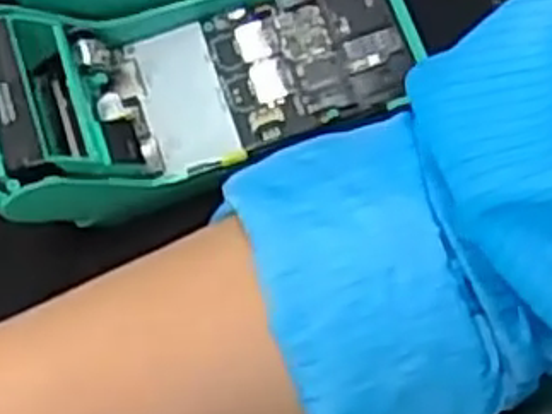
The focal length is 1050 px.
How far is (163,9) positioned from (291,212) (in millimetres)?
139

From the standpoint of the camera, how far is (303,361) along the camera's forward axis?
319 mm

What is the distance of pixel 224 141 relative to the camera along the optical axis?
42.1 centimetres

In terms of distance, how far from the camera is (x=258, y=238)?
0.329 m

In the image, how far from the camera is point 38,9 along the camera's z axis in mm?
419

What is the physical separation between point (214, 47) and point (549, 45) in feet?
0.589

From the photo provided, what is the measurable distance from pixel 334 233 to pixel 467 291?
0.048 metres

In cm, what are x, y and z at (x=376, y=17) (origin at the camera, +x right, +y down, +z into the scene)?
(4.2, -7.8, 42.8)

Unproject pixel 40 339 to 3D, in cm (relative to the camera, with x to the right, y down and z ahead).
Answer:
(-7.2, 4.1, 34.1)

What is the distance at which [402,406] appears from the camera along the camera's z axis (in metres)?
0.328

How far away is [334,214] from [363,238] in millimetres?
12

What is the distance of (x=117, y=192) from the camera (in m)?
0.399

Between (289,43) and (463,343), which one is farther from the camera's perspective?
(289,43)

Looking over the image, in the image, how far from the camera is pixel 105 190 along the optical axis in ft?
1.303

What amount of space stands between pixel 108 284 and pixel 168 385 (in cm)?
3.9

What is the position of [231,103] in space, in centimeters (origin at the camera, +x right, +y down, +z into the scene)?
(-1.7, -4.2, 42.9)

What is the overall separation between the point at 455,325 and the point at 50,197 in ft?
0.505

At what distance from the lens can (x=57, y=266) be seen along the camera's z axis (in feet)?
1.397

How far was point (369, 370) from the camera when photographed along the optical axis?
1.056ft
